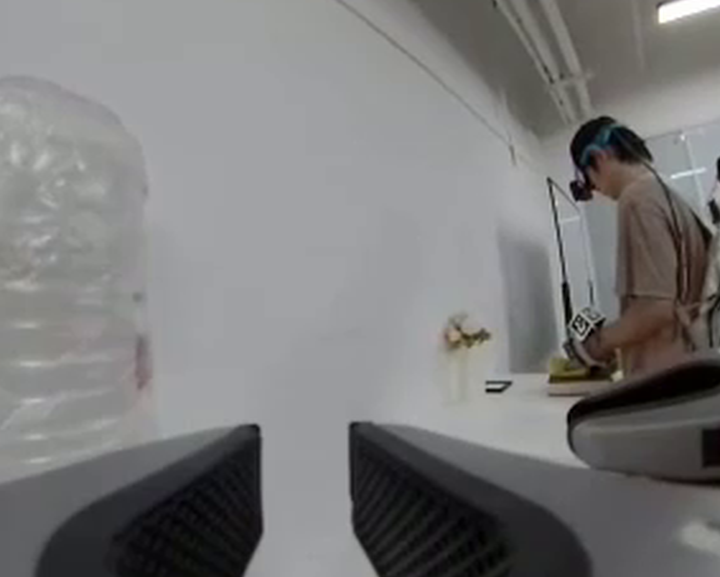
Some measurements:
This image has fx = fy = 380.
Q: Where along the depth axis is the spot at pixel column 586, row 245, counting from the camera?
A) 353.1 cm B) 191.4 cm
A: A) 353.1 cm
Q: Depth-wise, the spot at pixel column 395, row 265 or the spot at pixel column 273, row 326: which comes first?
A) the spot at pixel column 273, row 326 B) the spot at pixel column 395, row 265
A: A) the spot at pixel column 273, row 326
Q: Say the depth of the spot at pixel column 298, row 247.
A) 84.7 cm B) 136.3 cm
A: A) 84.7 cm
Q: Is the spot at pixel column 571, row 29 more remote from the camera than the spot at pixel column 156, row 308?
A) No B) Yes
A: B) Yes
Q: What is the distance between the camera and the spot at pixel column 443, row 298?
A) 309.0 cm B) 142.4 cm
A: B) 142.4 cm
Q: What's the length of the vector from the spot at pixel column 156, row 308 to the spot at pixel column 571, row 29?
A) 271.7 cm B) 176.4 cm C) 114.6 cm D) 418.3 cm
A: D) 418.3 cm
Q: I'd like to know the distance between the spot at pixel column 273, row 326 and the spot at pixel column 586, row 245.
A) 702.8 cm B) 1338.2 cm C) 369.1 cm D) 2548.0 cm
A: C) 369.1 cm
